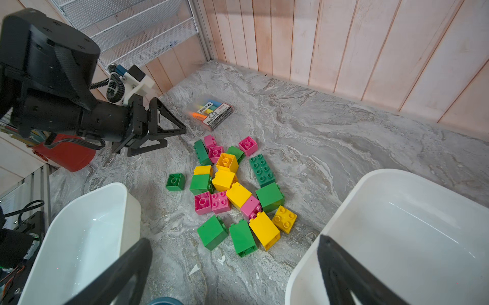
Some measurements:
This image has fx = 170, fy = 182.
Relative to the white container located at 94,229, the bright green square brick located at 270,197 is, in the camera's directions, 36.9 centimeters right, 8.8 centimeters up and 8.4 centimeters back.
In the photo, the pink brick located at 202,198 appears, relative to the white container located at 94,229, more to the right.
